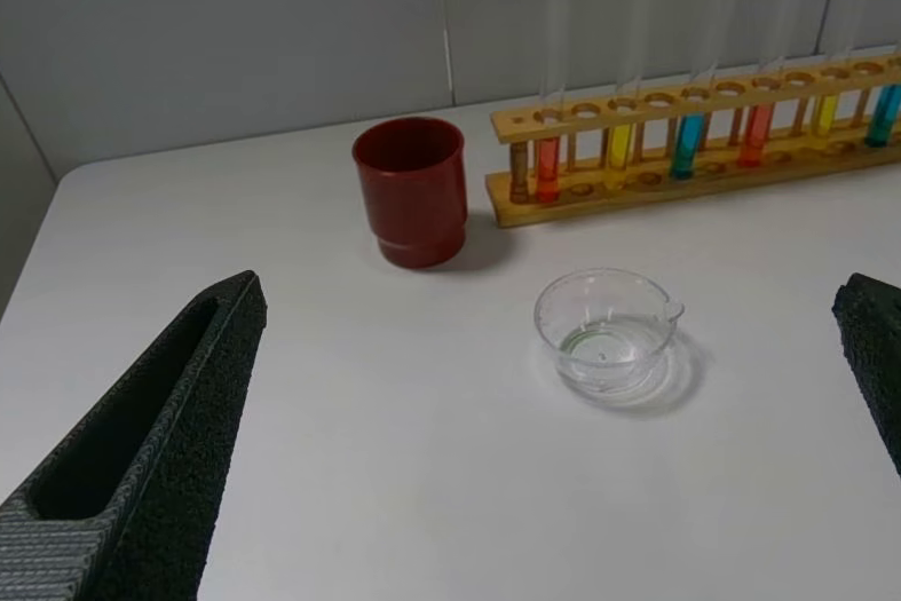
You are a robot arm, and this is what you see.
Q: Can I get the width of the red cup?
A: The real width of the red cup is roughly 7.3 cm.
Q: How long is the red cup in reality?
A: Judging from the image, the red cup is about 11.2 cm long.
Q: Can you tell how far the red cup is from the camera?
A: In this image, the depth of the red cup is roughly 56.6 cm.
